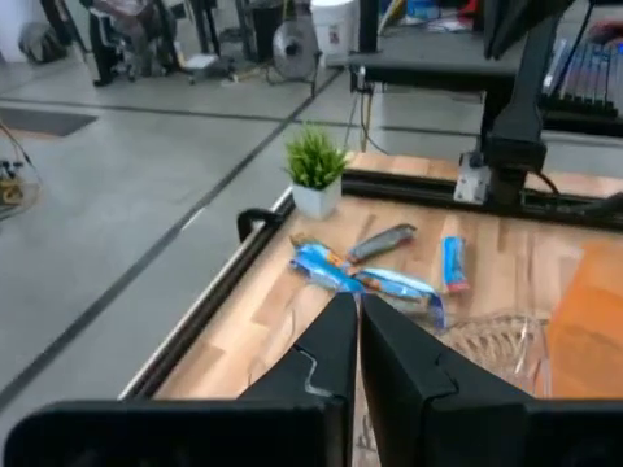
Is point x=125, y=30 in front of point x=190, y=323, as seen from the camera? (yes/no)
no
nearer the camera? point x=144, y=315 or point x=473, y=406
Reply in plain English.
Point x=473, y=406 is nearer the lens.
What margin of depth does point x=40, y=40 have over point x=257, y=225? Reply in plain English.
It's 3.95 metres farther away.
